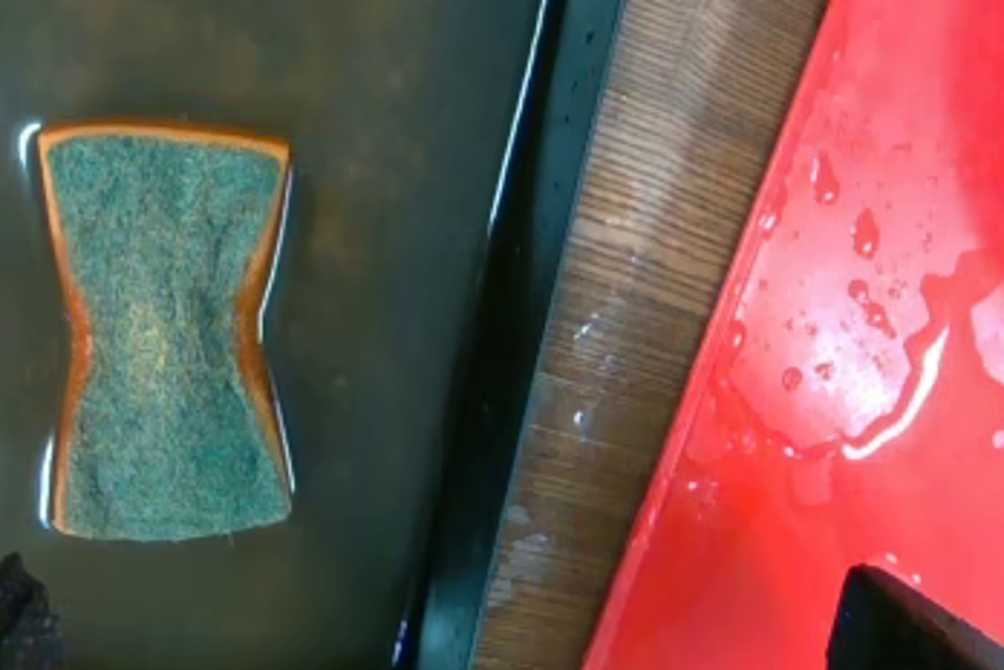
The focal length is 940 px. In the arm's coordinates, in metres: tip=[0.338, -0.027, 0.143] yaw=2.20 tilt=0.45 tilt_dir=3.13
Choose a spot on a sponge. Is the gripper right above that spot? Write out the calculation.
Sponge: at (168, 330)
Going straight down, the gripper lands at: (276, 364)
Error right in the image ≈ -0.026 m
Error up in the image ≈ 0.014 m
Image right, in the arm's axes = (cos(yaw), sin(yaw)) = (cos(2.20), sin(2.20)) = (-0.589, 0.808)
Image up, in the arm's axes = (-sin(yaw), cos(yaw)) = (-0.808, -0.589)
Move = error right * image right + error up * image up = -0.026 * (-0.589, 0.808) + 0.014 * (-0.808, -0.589) = (0.004, -0.029) m
Target = tip + move = (0.338, -0.027) + (0.004, -0.029) = (0.342, -0.056) m
Distance to move = sqrt(0.004^2 + (-0.029)^2) = 0.029 m
Lined up (within 0.02 m)? 0.029 >= 0.02, so no
